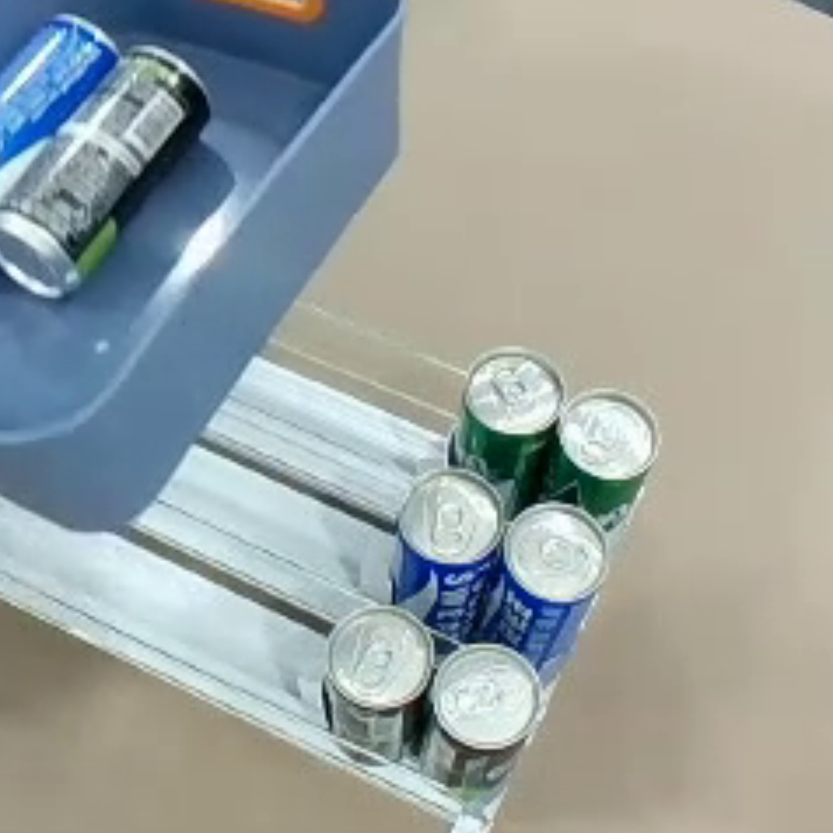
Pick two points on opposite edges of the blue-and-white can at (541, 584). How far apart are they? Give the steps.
True size ≈ 4.5 cm
Edges: (503, 567), (589, 606)
Size in the image = √((589 − 503)² + (606 − 567)²) = 94 px
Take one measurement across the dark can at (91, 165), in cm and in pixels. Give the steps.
True size ≈ 4.6 cm
Edges: (56, 136), (134, 201)
Size in the image = √((134 − 56)² + (201 − 136)²) = 102 px
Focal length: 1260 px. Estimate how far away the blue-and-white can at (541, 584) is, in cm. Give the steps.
Depth = focal length × true size ÷ size in the image = 1260 × 4.5 ÷ 94 = 60.3 cm
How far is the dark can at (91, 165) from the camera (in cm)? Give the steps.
Depth = focal length × true size ÷ size in the image = 1260 × 4.6 ÷ 102 = 56.8 cm
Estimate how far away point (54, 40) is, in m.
0.549
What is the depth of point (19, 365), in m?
0.548
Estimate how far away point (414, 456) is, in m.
0.762
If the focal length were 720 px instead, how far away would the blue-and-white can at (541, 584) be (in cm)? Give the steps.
Depth = focal length × true size ÷ size in the image = 720 × 4.5 ÷ 94 = 34.5 cm
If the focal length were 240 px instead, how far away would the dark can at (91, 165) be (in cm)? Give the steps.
Depth = focal length × true size ÷ size in the image = 240 × 4.6 ÷ 102 = 10.8 cm
